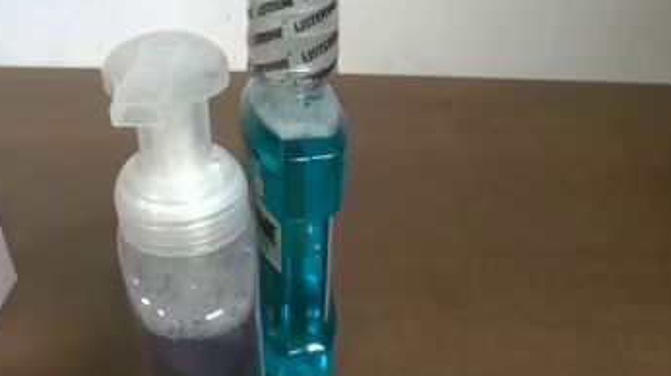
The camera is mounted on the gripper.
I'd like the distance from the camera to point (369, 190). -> Roughly 43.3 centimeters from the viewpoint.
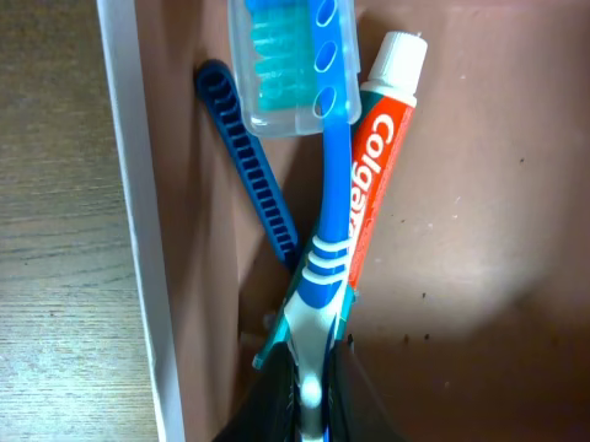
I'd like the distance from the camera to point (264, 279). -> Roughly 17.7 centimeters from the viewpoint.
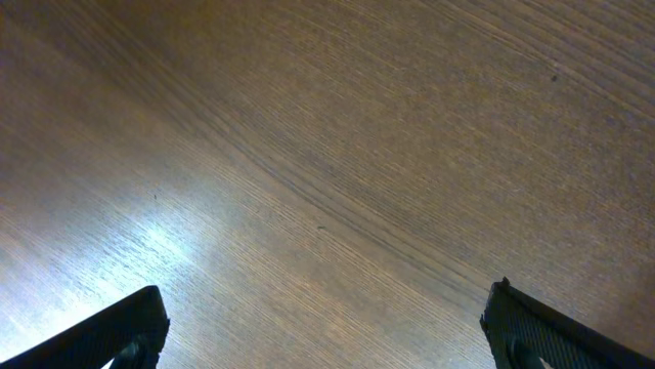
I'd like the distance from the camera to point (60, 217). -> Roughly 32.7 centimeters from the viewpoint.
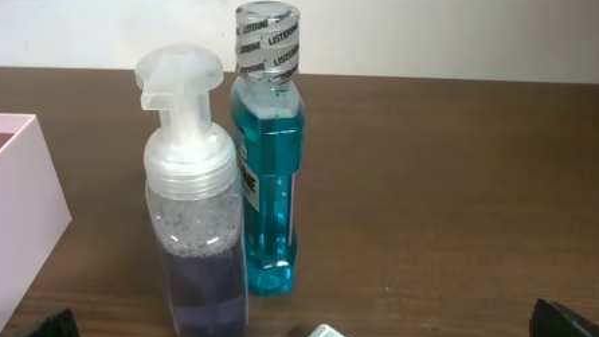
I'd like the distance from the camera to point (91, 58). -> Roughly 58.5 centimeters from the viewpoint.
